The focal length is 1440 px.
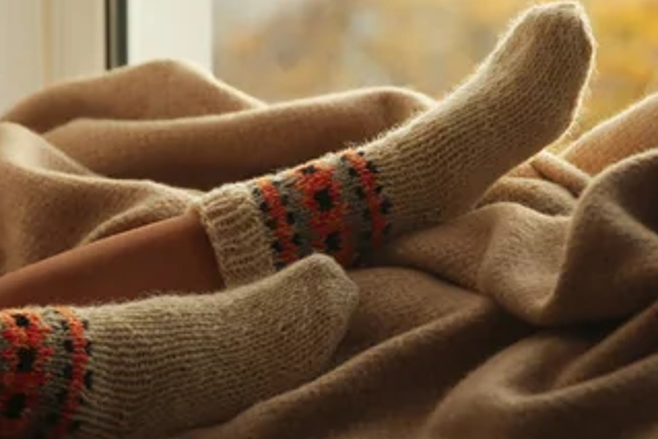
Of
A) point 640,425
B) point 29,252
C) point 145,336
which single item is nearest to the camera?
point 640,425

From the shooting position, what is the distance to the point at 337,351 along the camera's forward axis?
2.98 ft

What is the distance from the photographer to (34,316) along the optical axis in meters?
0.83

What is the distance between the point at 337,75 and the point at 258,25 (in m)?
0.12

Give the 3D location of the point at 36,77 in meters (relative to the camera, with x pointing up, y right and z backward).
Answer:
(0.15, -0.31, -1.53)

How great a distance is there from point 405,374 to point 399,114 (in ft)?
1.13

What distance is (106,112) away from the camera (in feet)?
4.27

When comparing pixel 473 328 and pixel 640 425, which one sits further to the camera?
pixel 473 328

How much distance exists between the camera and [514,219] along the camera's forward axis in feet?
3.09

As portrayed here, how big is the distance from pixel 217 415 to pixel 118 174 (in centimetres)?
42

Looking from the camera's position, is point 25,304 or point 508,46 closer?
point 25,304

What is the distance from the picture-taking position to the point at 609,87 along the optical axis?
1280mm

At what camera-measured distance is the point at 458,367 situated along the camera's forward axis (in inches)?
33.3

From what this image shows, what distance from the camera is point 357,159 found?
3.37 feet

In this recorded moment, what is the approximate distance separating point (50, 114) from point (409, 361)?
0.60 metres

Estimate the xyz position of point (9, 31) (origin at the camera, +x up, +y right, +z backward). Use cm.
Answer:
(20, -33, -151)

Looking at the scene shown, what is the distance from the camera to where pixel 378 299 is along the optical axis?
3.06 feet

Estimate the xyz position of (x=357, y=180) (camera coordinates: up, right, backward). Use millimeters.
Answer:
(27, 20, -1009)

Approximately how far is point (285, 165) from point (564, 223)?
278 millimetres

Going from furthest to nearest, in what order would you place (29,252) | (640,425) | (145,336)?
(29,252) > (145,336) > (640,425)

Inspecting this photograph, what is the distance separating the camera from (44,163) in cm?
120

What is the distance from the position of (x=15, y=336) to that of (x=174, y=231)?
0.19 m
